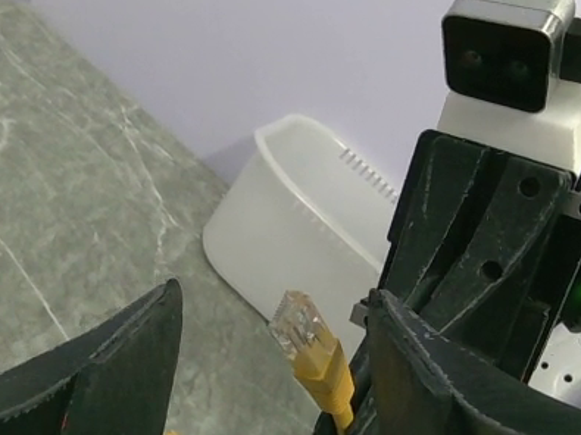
Input: How far would I have to move to get from point [289, 128] to point [247, 237] in a straight line in inches?
Output: 7.2 inches
Input: How far from the camera would you say point [462, 429] is in inches?
Output: 2.7 inches
Input: distance point [309, 257] and point [364, 119]
(in inches)
Output: 11.3 inches
Input: For this photo, is point [289, 128] or point [247, 237] closer to the camera?
Output: point [247, 237]
Input: Now determine: point [18, 69] or point [228, 152], which is farther from the camera?
Output: point [228, 152]
Input: Which is closer to where the photo was taken from, point [364, 119] or point [309, 257]?
Output: point [309, 257]
